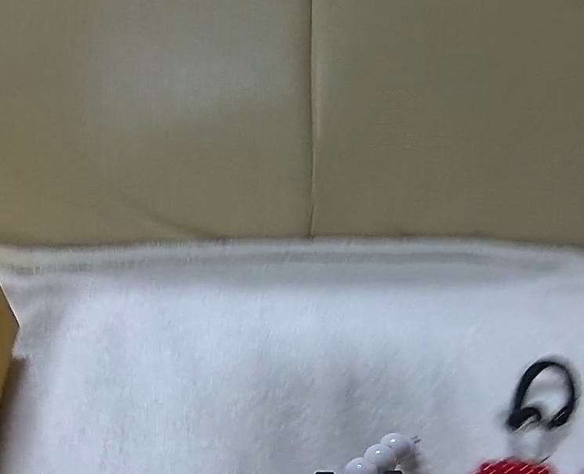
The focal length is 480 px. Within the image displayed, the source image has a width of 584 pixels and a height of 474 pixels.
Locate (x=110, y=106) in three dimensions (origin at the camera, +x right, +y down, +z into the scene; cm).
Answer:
(-12.3, -9.4, 30.6)

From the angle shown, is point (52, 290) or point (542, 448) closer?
point (542, 448)

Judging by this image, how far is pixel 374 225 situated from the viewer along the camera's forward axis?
0.903 feet

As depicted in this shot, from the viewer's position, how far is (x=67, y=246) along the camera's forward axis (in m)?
0.267

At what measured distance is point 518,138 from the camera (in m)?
0.324

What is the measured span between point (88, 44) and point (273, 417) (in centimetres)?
28.9

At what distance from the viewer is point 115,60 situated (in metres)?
0.304

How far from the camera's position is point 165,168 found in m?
0.310

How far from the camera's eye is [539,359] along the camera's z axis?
186 millimetres

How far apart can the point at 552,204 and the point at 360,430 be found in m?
0.243

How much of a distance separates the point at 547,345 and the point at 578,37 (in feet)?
0.909

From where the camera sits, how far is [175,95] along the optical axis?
0.990 ft

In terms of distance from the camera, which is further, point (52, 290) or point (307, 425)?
point (52, 290)

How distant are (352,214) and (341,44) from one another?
11.5 cm

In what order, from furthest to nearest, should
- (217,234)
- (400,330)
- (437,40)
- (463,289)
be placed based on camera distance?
(437,40) > (217,234) > (463,289) > (400,330)

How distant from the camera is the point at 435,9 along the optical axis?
30.4 centimetres

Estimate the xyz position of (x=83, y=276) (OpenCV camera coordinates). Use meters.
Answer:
(-0.110, 0.015, 0.239)

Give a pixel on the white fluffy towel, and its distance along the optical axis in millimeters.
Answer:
(195, 421), 164 millimeters
